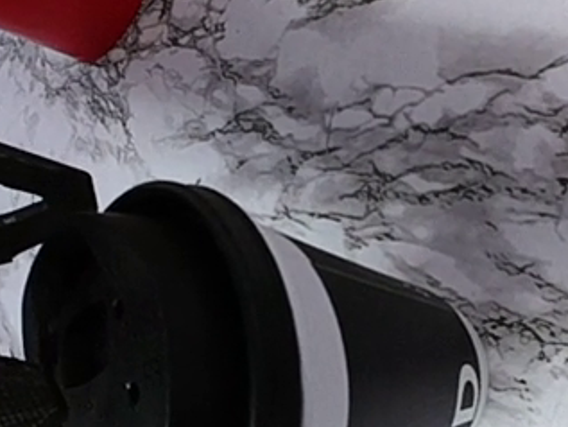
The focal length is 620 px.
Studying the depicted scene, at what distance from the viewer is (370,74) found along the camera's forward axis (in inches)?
9.96

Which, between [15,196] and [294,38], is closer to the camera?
[294,38]

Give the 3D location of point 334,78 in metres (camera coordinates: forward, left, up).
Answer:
(0.267, -0.021, 0.059)

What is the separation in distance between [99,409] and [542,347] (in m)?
0.136

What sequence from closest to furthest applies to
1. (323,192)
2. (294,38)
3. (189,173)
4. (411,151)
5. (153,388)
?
1. (153,388)
2. (411,151)
3. (323,192)
4. (294,38)
5. (189,173)

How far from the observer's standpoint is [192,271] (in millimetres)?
110

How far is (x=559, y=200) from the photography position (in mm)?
188

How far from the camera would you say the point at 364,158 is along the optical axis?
24.6cm

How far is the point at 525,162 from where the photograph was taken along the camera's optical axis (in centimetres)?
19.9

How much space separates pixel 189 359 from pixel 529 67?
165mm

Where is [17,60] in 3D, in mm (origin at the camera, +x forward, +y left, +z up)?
(557, 263, 147)

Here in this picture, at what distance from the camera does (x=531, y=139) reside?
199mm

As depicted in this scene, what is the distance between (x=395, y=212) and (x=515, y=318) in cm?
6.3

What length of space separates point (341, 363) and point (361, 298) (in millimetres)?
21

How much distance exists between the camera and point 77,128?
428mm

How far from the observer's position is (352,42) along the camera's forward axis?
0.865 feet

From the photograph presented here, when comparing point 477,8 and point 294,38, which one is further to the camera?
point 294,38

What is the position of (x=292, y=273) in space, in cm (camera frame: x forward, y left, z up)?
(11.7, -0.2, -1.1)

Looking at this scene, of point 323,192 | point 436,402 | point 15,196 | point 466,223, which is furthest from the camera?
point 15,196

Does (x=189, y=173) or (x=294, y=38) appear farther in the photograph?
(x=189, y=173)

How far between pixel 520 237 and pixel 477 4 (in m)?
0.094

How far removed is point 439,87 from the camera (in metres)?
0.229

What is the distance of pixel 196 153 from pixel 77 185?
15.6cm
